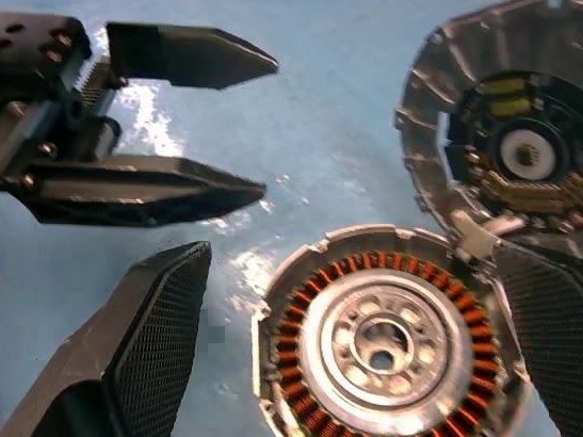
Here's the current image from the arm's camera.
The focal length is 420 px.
> Find out if the surface at (16, 375) is farther than 33 cm from the camera
nope
> How far is the surface at (463, 358) from me, looking through this camera?
14.1 cm
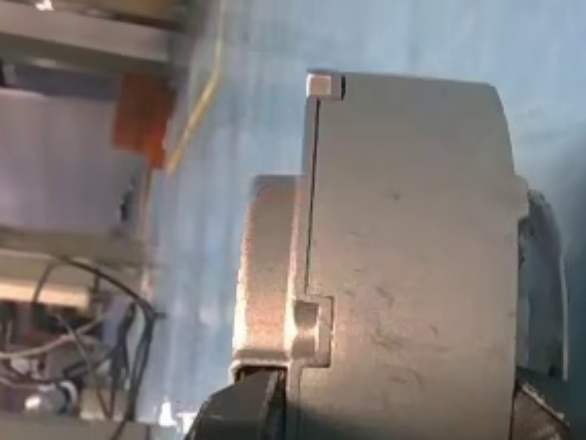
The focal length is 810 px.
> Find out if the surface at (362, 253) is farther than 6 cm from the camera
yep
> How far is the surface at (105, 40) from me, looking through this camera?
99.4 cm
